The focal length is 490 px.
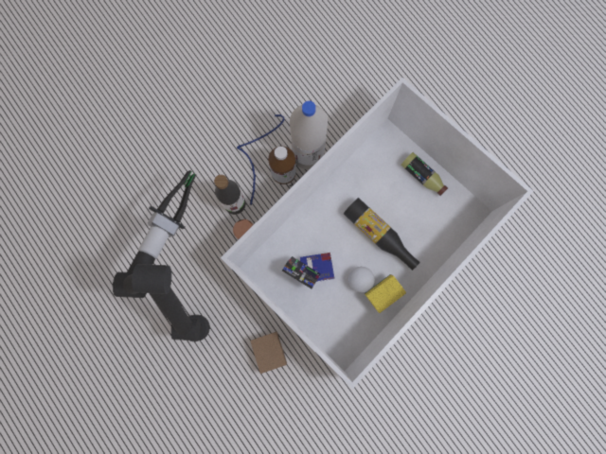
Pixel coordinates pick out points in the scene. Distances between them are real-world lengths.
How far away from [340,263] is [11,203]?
906 mm

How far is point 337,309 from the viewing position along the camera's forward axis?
1288 millimetres

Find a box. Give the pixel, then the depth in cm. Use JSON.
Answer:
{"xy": [301, 272], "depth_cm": 121.3}

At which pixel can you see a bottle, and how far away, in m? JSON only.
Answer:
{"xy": [379, 232], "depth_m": 1.265}

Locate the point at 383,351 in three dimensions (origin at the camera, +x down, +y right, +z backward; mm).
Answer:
(266, 173, -1058)

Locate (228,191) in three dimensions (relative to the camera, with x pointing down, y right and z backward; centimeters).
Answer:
(-8.4, -17.5, -116.4)

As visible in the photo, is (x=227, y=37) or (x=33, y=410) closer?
(x=33, y=410)

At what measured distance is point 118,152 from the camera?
4.497ft

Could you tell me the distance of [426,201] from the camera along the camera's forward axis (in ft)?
4.39

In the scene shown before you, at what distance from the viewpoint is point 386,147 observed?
1.37m

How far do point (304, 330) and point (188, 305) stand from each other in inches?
12.18

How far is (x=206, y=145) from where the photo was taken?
4.507 ft

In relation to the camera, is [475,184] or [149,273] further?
[475,184]

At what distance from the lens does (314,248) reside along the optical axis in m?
1.32

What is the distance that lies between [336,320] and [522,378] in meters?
0.49

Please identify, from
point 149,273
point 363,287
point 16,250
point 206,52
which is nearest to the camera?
point 149,273

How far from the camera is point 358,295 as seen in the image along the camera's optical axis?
1295 millimetres

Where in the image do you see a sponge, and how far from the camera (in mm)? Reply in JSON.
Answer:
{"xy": [385, 293], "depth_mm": 1223}

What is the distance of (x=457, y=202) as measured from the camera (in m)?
1.34

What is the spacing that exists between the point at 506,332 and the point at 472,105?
62.8 cm
